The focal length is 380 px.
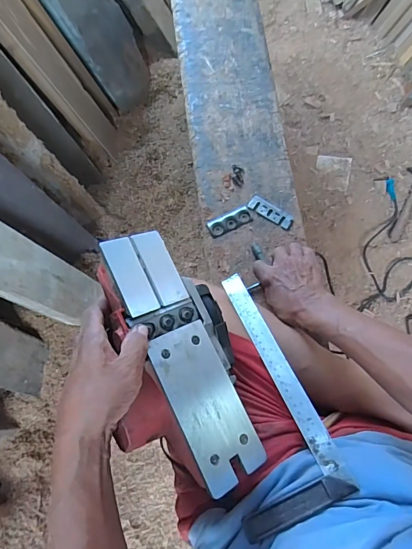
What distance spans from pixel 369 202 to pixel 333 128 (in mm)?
307

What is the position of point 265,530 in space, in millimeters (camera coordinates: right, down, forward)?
(64, 278, 416)

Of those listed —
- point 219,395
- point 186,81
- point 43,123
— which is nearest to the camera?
point 219,395

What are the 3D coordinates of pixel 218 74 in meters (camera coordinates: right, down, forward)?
(0.026, -0.401, 0.769)

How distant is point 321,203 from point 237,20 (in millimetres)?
705

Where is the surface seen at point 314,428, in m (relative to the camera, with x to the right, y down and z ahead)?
(0.125, 0.178, 0.445)

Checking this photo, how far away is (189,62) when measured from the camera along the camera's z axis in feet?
2.56

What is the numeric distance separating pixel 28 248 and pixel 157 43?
0.97 metres

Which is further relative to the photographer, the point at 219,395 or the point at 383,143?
the point at 383,143

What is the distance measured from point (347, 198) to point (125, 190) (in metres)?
0.76

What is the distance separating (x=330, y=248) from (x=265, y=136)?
0.69 meters

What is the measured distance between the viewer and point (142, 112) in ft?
4.36

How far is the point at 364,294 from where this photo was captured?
125.3cm

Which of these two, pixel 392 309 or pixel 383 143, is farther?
pixel 383 143

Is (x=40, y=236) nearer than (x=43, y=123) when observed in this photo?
Yes

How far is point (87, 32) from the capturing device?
1099mm

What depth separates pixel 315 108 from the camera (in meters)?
1.41

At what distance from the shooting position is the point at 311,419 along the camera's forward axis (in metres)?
0.45

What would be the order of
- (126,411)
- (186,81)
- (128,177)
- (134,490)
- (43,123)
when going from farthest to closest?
(128,177) > (43,123) > (134,490) > (186,81) > (126,411)

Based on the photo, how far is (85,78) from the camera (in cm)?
114.5

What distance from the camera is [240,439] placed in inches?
15.80

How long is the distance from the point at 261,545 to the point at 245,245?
0.43 metres

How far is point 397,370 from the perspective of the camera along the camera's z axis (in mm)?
408
